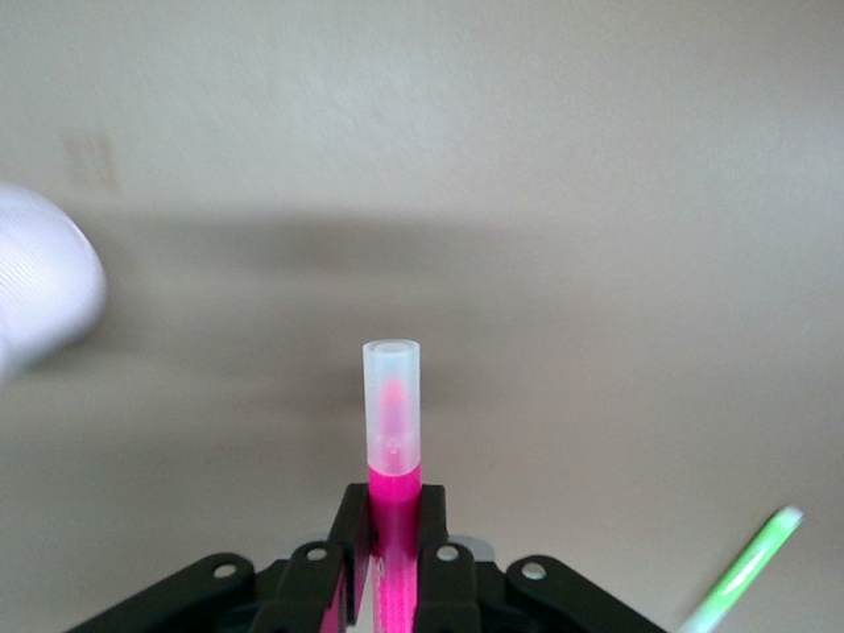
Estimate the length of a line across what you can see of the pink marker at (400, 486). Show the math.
Real size ≈ 1.4 cm
Endpoints: (369, 487), (420, 486)
Apparent size = √((420 - 369)² + (487 - 486)²) = 51 px
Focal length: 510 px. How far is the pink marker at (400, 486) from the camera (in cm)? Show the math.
Distance from the camera = focal length × real size / apparent size = 510 × 1.4 / 51 = 14.0 cm
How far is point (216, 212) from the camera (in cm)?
28.1
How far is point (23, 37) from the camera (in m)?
0.245
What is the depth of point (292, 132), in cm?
27.5
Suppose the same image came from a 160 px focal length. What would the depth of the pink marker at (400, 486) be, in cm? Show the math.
Distance from the camera = focal length × real size / apparent size = 160 × 1.4 / 51 = 4.4 cm
